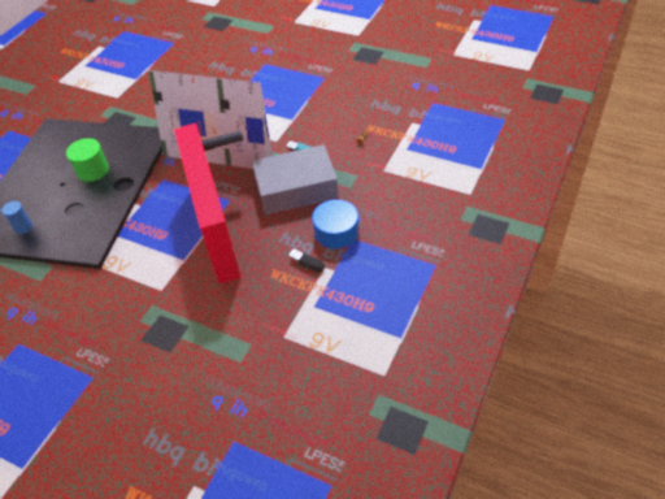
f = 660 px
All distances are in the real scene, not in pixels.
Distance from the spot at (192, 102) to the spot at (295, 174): 5.8 inches
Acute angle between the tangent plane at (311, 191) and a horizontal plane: 89 deg
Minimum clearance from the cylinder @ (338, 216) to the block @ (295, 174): 1.0 inches
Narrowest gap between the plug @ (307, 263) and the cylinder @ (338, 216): 0.8 inches
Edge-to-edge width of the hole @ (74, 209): 0.8 inches
